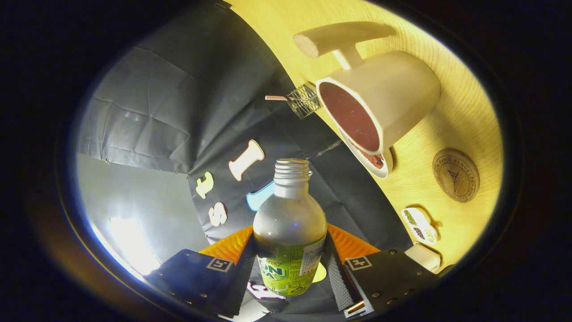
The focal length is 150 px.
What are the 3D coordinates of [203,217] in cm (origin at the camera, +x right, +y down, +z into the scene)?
(-71.9, 47.6, 98.8)

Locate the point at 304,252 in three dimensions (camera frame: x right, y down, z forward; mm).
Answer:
(11, 74, 92)

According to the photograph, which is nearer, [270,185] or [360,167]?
[360,167]

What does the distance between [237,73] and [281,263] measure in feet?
2.872

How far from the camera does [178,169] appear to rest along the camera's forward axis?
115.8cm

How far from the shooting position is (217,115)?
2.673 feet

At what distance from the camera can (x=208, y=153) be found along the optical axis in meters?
1.028

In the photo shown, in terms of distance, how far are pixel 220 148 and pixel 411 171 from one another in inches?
42.55

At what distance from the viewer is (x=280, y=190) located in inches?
4.19

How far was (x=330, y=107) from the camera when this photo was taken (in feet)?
0.374

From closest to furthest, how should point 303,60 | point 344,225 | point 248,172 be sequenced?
point 303,60 < point 344,225 < point 248,172

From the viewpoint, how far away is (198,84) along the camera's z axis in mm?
579

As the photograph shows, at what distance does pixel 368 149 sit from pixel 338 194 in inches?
19.99

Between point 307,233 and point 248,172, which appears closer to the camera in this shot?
point 307,233

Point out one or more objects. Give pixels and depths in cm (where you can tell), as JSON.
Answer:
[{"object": "round brown coaster", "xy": [456, 175]}, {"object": "white cup", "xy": [384, 105], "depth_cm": 5.9}, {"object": "wooden table", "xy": [464, 112]}, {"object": "white block", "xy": [424, 256]}, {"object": "clear bottle", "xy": [289, 228]}, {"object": "small wire strainer", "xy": [304, 100]}]

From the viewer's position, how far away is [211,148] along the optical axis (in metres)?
1.006

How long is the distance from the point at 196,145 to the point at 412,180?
49.61 inches

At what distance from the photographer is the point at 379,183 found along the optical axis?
388mm
